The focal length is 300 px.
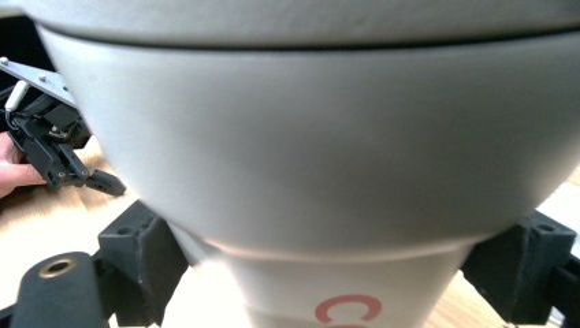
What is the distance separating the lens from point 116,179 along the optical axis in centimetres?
34.6

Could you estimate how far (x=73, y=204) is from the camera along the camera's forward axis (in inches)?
13.62

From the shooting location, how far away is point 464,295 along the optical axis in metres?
0.234

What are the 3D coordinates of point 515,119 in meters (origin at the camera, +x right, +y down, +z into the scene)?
(0.033, -0.006, 0.043)

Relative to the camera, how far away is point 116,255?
6.9 centimetres

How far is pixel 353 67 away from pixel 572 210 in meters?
0.366

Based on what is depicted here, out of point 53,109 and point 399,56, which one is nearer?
point 399,56

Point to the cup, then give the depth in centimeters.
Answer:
(308,137), 4.3 centimeters

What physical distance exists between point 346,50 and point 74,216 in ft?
1.282

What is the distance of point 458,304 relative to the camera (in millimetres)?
230

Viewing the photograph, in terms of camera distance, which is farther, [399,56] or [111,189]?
[111,189]

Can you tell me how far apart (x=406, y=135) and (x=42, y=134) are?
38.8 centimetres

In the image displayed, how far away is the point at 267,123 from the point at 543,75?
0.038 m

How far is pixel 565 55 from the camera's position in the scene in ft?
0.126

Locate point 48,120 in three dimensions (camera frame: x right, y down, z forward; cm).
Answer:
(-25.9, -4.6, 31.7)

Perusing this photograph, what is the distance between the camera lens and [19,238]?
311 mm

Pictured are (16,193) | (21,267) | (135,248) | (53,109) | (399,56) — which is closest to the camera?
(399,56)

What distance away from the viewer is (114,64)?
0.043 meters
